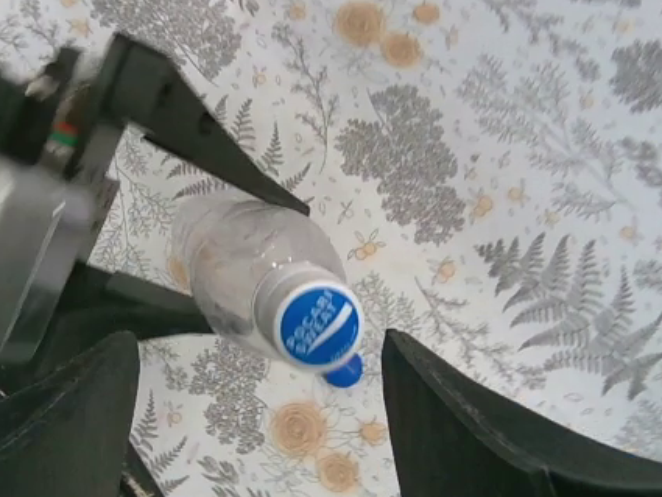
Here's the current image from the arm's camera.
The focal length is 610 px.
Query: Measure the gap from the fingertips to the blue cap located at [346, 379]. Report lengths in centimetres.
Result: 30.7 centimetres
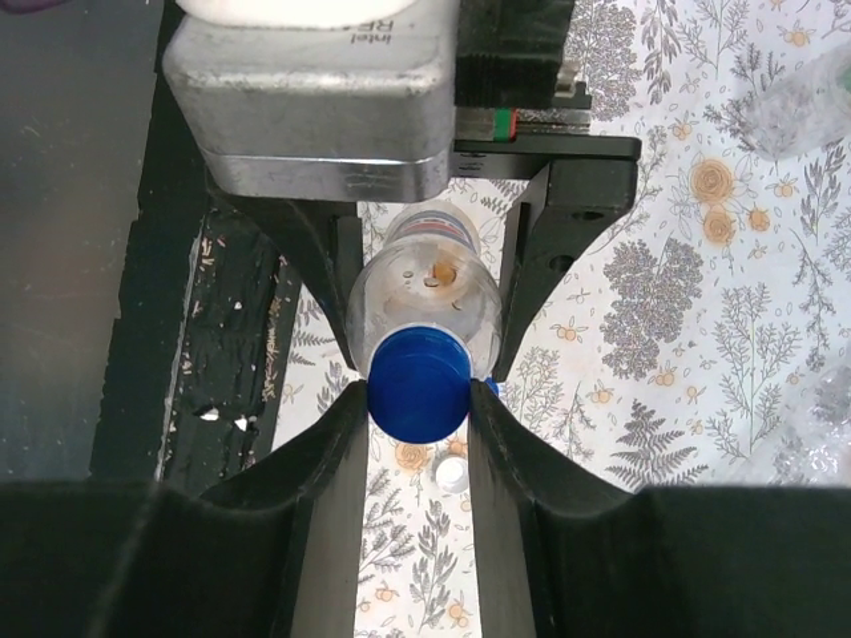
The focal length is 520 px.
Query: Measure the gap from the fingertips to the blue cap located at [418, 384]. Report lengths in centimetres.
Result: 0.6 centimetres
